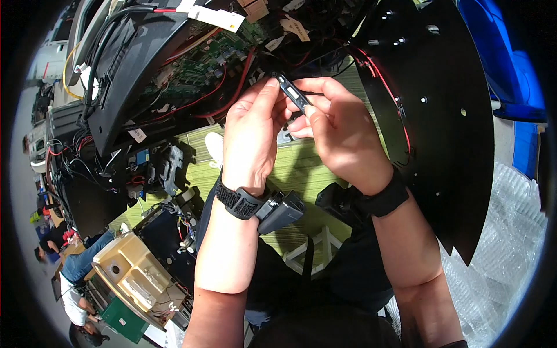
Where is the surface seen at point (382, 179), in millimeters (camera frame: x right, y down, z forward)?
(90, 7, 143)

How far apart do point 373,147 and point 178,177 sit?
88.7 cm

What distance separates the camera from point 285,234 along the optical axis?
2.682 feet

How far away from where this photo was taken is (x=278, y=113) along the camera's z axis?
236mm

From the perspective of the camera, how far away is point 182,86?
172 millimetres

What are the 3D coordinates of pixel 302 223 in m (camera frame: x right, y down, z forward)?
(0.090, 0.231, 0.787)

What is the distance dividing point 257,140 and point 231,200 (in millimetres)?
68

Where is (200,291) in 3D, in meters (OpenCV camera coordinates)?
(-0.125, 0.179, 0.205)

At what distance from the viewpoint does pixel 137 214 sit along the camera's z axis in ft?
3.30

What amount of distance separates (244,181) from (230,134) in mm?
50

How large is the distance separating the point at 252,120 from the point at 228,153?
4.1 centimetres

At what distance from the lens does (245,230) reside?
20.0 cm

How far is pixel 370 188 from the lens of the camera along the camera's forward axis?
0.15m

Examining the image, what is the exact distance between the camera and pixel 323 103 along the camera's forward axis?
0.19 metres

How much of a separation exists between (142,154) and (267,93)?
2.099ft

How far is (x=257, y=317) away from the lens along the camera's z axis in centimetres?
33.9

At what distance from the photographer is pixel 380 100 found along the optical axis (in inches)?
11.26
